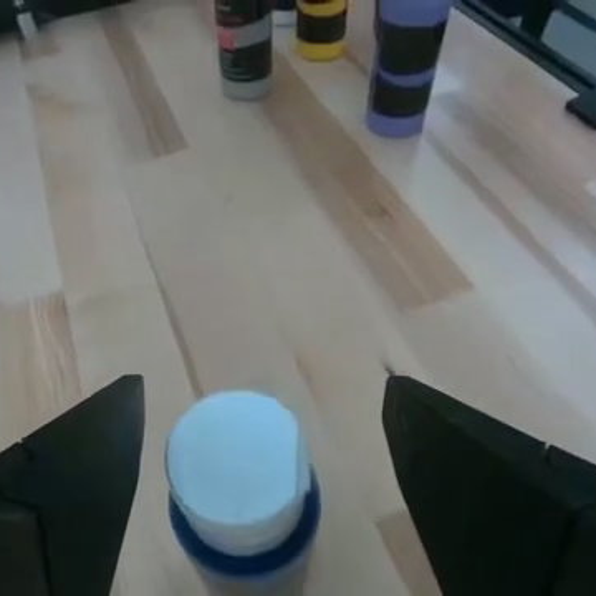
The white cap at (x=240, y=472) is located 2.0 centimetres from the end effector's fingertips.
